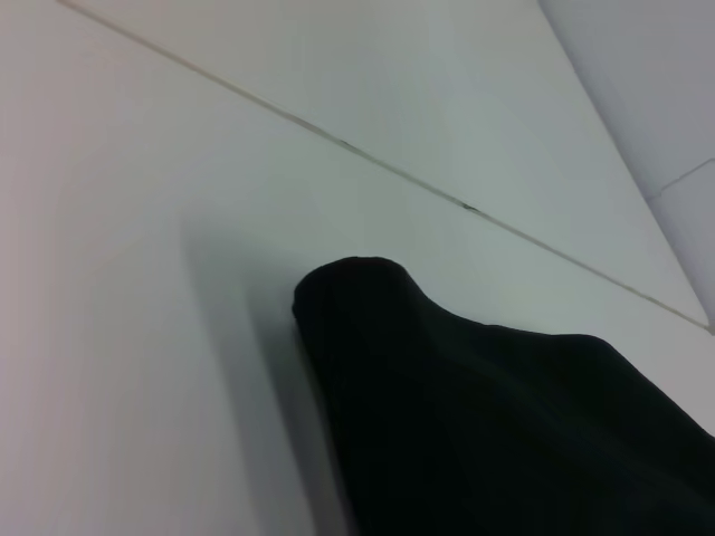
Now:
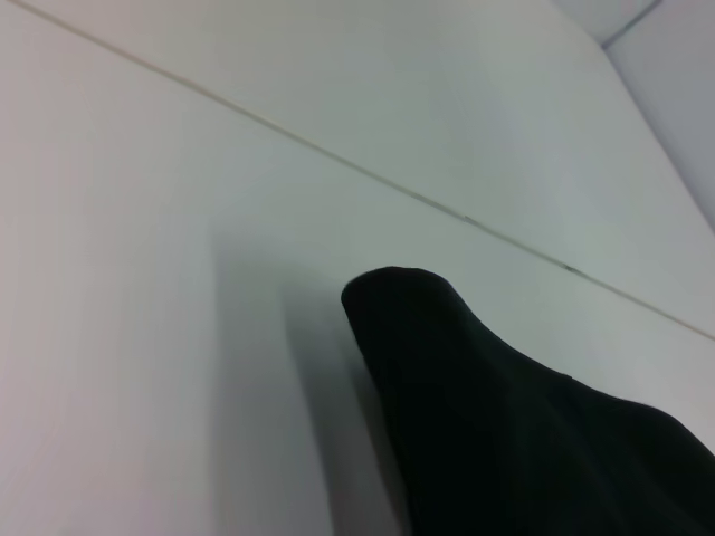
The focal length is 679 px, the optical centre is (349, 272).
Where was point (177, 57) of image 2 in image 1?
out of view
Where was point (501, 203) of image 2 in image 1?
[394, 135]
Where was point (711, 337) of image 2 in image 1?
[628, 290]
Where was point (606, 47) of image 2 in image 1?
out of view
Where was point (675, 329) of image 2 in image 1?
[588, 280]
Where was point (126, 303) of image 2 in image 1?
out of view
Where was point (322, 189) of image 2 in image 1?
[145, 91]
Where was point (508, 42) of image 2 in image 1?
out of view
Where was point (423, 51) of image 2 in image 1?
out of view
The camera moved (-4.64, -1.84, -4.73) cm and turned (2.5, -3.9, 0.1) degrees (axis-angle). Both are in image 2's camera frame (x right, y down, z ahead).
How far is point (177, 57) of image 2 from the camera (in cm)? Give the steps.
In image 1: out of view, so can't triangulate
Depth by eye ≈ 28.9 cm
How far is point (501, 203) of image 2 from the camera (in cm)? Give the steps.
In image 1: (394, 135)
Lens distortion: small
With the camera's turn undone = (394, 135) rotated by (-2.5, 3.9, -0.1) degrees = (440, 165)
Disparity in x = 440 - 501 = -61 px
Pixels from centre = 440 - 349 = 91 px
Depth = (focal length × move right - pixels from centre × move ahead) / disparity = (679 × (-4.64) - 91 × (-4.73)) / (-61) = (-3150.56 - (-430.43)) / (-61) = -2720.13 / (-61) = 44.6 cm
